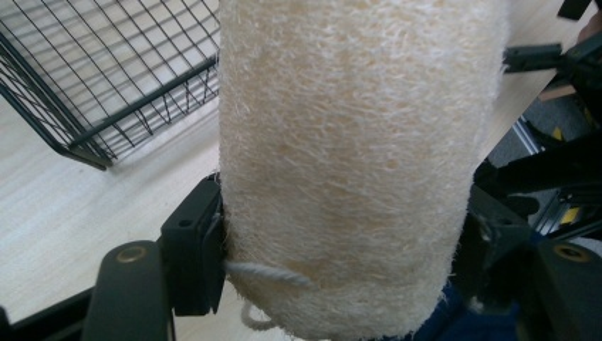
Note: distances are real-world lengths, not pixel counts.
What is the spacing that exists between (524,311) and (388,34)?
2.55 inches

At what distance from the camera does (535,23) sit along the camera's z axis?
0.366m

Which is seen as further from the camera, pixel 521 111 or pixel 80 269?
pixel 521 111

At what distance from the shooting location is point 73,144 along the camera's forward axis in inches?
5.50

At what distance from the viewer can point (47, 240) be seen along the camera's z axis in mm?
184

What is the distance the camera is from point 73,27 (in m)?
0.198

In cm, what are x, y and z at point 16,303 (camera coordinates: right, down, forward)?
(-16.4, 7.6, 17.7)

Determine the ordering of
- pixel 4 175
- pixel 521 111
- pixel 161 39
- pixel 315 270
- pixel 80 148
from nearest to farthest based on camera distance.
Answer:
pixel 315 270
pixel 80 148
pixel 4 175
pixel 161 39
pixel 521 111

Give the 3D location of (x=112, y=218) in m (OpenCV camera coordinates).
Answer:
(-0.121, 0.030, 0.197)

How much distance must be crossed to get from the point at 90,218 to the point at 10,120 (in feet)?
0.240

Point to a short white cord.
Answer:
[271,274]

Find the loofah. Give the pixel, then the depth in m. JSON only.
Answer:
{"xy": [355, 162], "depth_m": 0.055}

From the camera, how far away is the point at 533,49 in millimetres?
226

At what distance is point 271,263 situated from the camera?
0.066m

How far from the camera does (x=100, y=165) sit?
0.181 meters

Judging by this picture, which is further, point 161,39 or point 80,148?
point 161,39

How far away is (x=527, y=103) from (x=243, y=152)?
1.300 feet

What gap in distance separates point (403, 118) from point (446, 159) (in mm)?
13

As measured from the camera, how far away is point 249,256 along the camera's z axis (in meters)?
0.070

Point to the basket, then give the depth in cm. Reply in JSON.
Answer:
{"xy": [107, 78], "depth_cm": 20.2}
